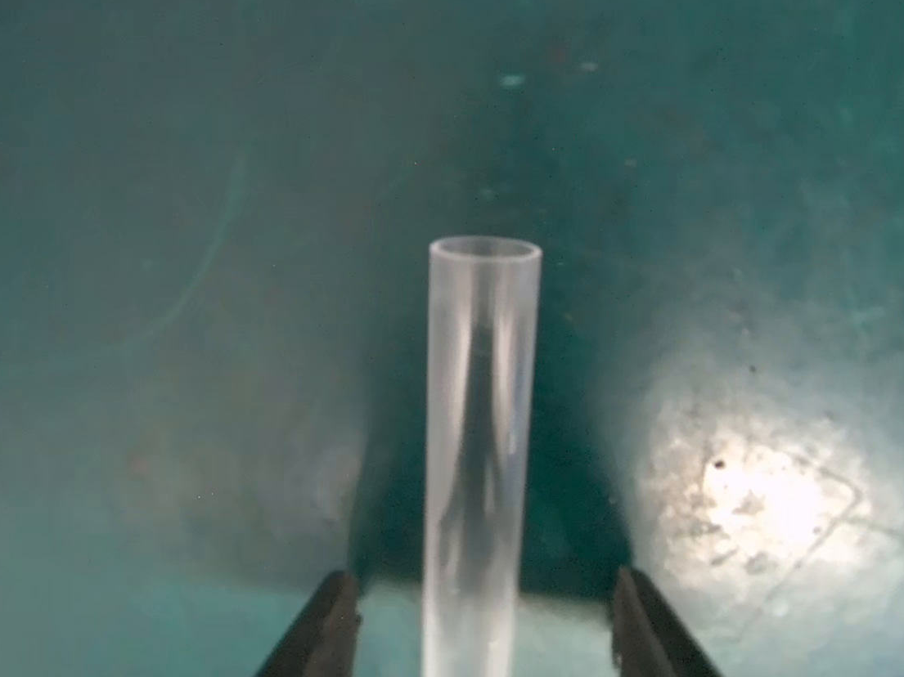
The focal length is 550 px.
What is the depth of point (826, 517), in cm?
8.4
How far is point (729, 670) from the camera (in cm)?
9.2
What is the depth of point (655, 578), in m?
0.089
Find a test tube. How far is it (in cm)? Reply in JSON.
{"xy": [485, 274], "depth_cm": 7.7}
